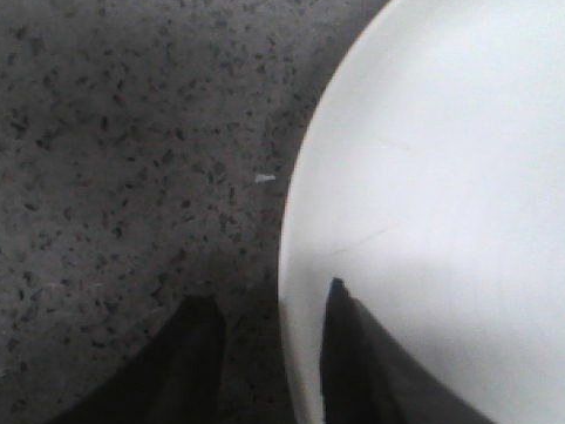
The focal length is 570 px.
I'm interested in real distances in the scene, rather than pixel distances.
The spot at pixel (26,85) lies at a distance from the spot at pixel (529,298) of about 138 mm.
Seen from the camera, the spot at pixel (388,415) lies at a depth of 80 mm.
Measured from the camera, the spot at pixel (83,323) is 132 mm away.
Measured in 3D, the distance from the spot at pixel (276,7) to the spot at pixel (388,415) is 108 mm.
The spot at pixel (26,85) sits 135 mm from the camera.
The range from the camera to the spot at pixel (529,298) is 155 mm.
